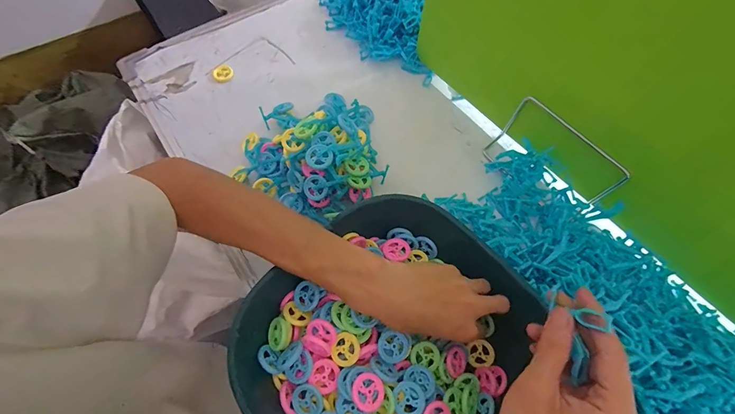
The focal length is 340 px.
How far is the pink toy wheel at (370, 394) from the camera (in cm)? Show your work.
Endpoints: (368, 372), (368, 412)
Real size ≈ 3.5 cm
Size in pixels = 412 − 372 = 40 px
Distance from the camera = focal length × real size ÷ size in pixels = 340 × 3.5 ÷ 40 = 29.8 cm
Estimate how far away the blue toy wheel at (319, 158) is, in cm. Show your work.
Endpoints: (305, 157), (334, 157)
Real size ≈ 3.2 cm
Size in pixels = 334 − 305 = 29 px
Distance from the camera = focal length × real size ÷ size in pixels = 340 × 3.2 ÷ 29 = 37.5 cm
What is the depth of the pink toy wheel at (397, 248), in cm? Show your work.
Endpoints: (380, 249), (411, 249)
Real size ≈ 3.4 cm
Size in pixels = 411 − 380 = 31 px
Distance from the camera = focal length × real size ÷ size in pixels = 340 × 3.4 ÷ 31 = 37.3 cm
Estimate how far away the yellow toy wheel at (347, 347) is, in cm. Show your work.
Endpoints: (345, 331), (345, 367)
Real size ≈ 3.3 cm
Size in pixels = 367 − 331 = 36 px
Distance from the camera = focal length × real size ÷ size in pixels = 340 × 3.3 ÷ 36 = 31.2 cm
